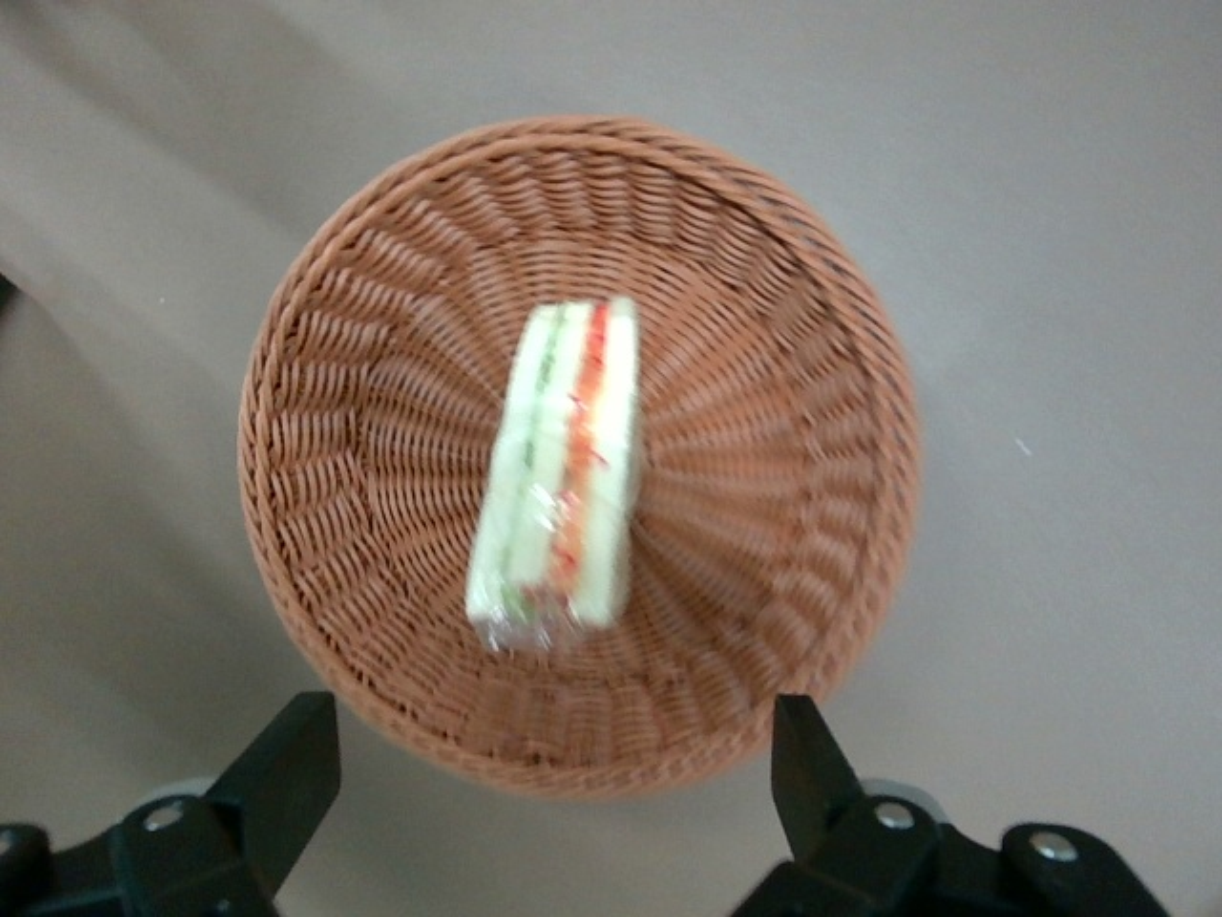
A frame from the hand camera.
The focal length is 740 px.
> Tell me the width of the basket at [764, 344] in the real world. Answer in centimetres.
My estimate is 29.0 cm.
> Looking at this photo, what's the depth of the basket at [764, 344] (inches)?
Roughly 13.4 in.
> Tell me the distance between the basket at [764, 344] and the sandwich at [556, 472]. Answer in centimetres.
12.6 cm
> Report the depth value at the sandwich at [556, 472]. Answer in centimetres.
The depth is 27.4 cm.
